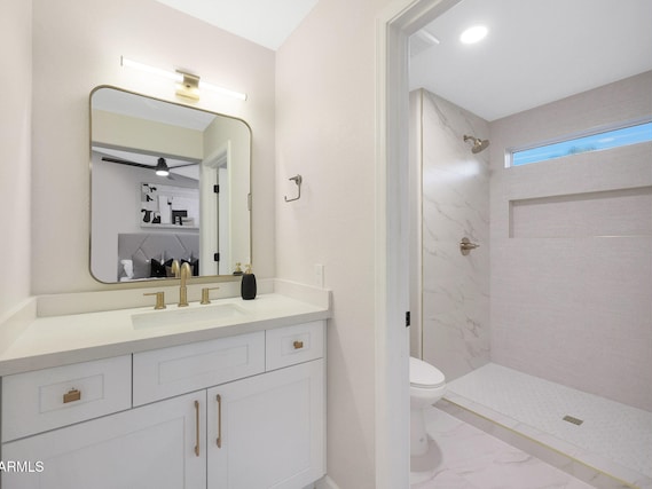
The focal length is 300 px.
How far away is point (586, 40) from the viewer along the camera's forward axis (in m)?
1.80

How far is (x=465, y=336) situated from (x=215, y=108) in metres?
2.69

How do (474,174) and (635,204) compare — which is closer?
(635,204)

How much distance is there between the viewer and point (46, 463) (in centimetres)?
88

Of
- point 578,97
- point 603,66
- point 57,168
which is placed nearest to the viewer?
point 57,168

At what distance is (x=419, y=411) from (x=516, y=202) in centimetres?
219

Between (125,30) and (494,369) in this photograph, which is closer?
(125,30)

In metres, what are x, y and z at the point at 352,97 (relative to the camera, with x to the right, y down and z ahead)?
(0.12, -0.65, 1.33)

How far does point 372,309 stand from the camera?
122 cm

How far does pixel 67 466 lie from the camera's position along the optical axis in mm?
914

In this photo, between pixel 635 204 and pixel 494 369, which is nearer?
pixel 635 204

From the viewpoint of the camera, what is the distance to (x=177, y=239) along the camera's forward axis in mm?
1646

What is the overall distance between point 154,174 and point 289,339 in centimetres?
112

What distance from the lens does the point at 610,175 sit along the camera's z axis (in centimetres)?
228

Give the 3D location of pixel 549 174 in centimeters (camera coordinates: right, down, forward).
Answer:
(194, -61, 259)

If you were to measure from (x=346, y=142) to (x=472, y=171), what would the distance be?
1.94m

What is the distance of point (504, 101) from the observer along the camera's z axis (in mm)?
2558

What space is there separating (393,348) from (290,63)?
5.52 ft

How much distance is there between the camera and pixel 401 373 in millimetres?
1177

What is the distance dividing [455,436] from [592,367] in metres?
1.40

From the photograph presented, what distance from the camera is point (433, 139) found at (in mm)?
2431

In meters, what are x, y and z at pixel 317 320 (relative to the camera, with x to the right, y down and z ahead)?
(-0.04, 0.36, 1.44)

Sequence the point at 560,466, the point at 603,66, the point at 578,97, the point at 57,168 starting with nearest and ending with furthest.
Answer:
the point at 57,168
the point at 560,466
the point at 603,66
the point at 578,97
